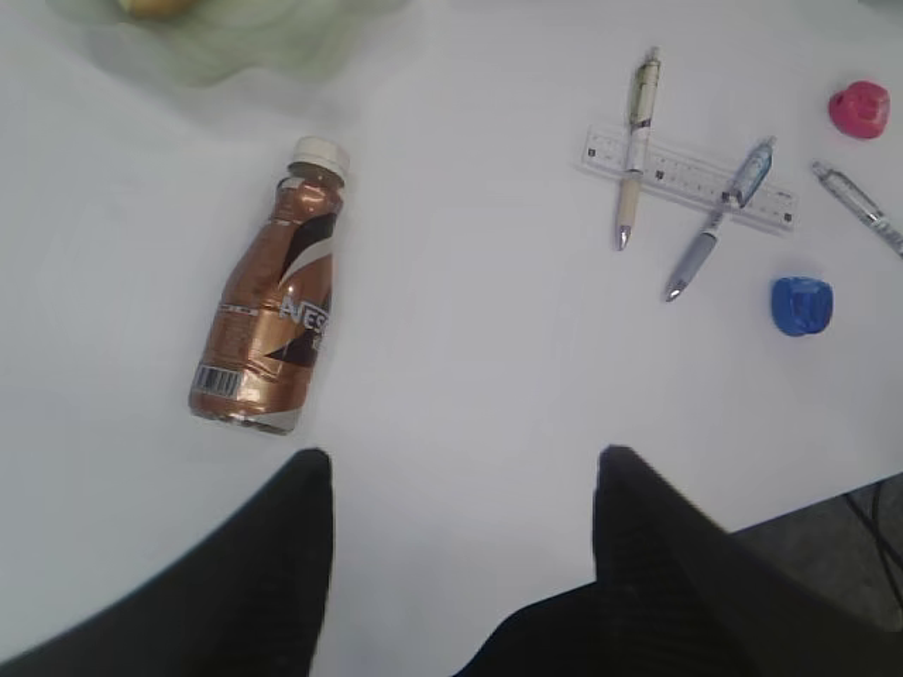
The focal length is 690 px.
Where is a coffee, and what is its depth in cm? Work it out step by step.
Pixel: (278, 306)
Opposite edges: (239, 423), (318, 148)
Apparent size = √((318 − 239)² + (423 − 148)²) = 286 px
Physical size ≈ 15.6 cm
Distance from the camera = focal length × physical size / apparent size = 690 × 15.6 / 286 = 37.6 cm
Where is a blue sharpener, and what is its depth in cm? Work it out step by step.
Pixel: (802, 303)
Opposite edges: (802, 277), (802, 336)
Apparent size = 336 − 277 = 59 px
Physical size ≈ 4.0 cm
Distance from the camera = focal length × physical size / apparent size = 690 × 4.0 / 59 = 46.8 cm
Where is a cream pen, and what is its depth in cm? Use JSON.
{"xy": [635, 148], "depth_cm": 47.1}
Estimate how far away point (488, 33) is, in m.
0.468
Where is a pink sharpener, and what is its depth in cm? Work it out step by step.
Pixel: (858, 107)
Opposite edges: (858, 81), (858, 138)
Apparent size = 138 − 81 = 57 px
Physical size ≈ 4.1 cm
Distance from the camera = focal length × physical size / apparent size = 690 × 4.1 / 57 = 49.6 cm
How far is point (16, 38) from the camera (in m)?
0.403
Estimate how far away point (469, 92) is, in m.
0.459
